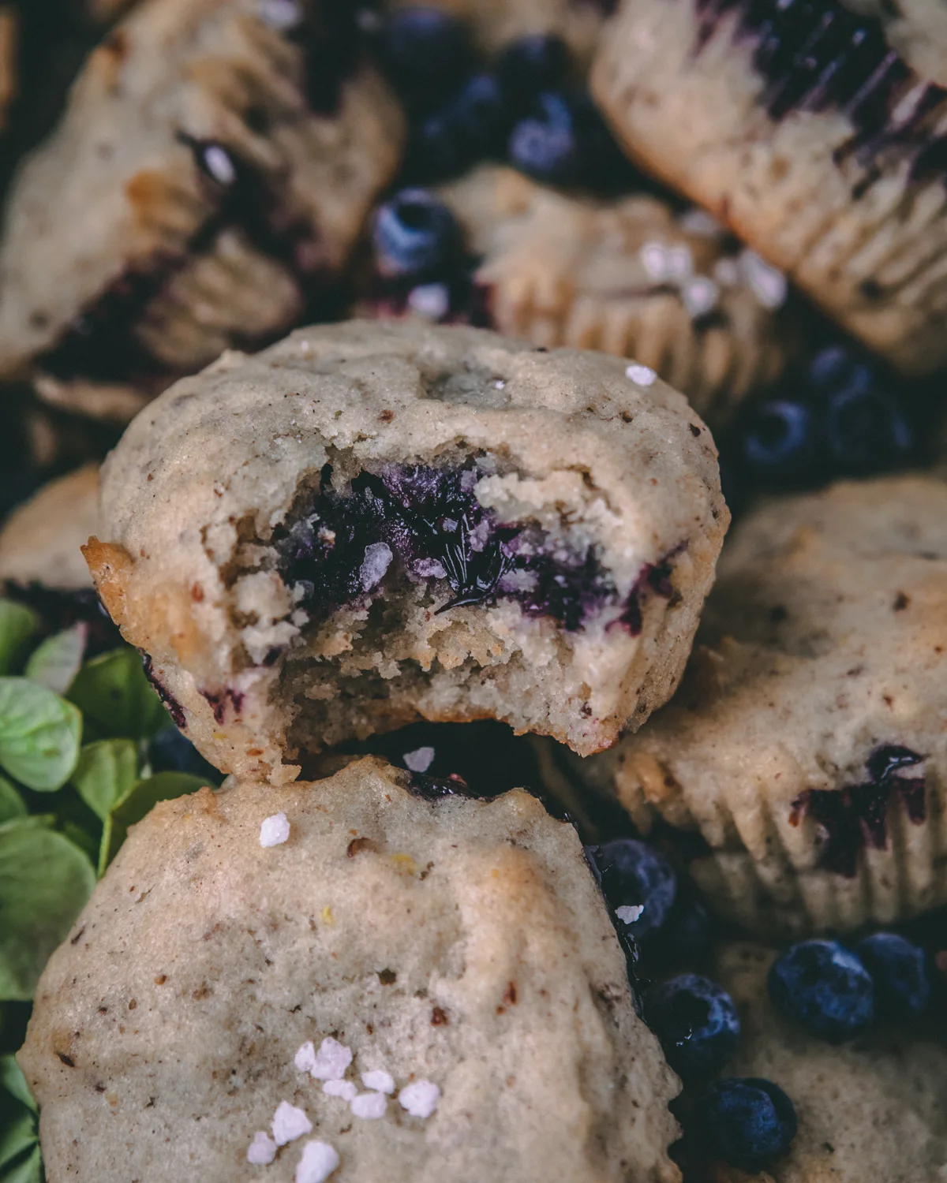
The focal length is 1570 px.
the bitten muffin at (409,539) tip-to-tip length = 6.5 centimeters
estimated depth of the green leaf at (141,808) = 18.1 centimeters
width (the whole blueberry at (694,1024)) = 1.1 centimeters
camera range to the whole blueberry at (694,1024) = 16.8 centimeters
